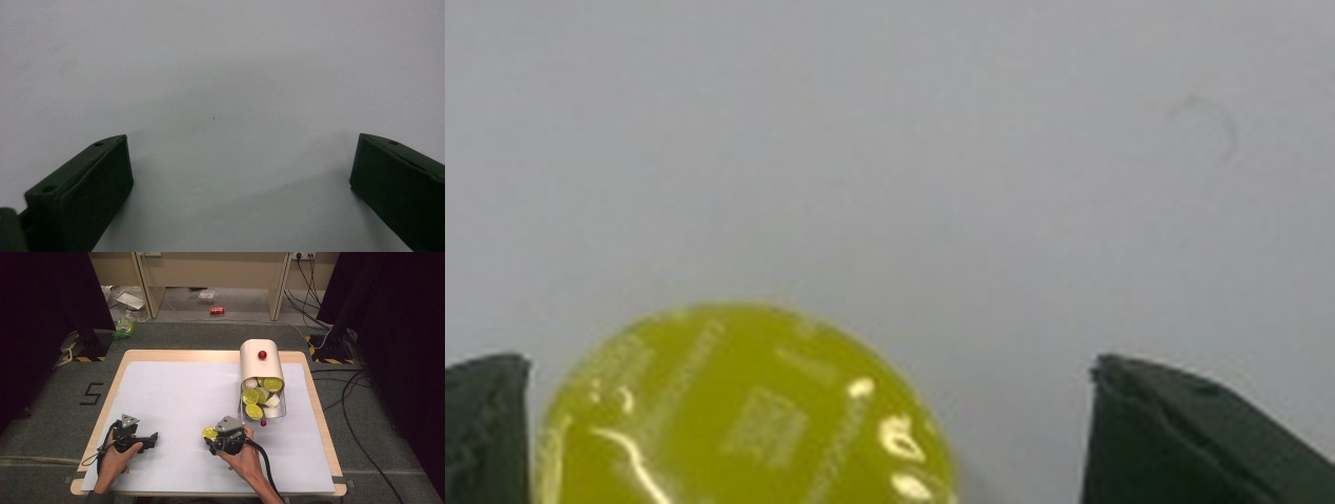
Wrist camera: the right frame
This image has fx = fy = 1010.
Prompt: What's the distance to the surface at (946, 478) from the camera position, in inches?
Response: 5.1 inches

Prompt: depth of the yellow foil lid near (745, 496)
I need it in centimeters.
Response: 11.9 centimeters

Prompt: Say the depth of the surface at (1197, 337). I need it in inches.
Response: 7.9 inches

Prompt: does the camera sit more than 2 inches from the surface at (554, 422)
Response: Yes

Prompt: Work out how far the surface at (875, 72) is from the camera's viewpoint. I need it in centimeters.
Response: 23.4 centimeters

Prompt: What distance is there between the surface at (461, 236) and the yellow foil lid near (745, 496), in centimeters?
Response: 9.4 centimeters

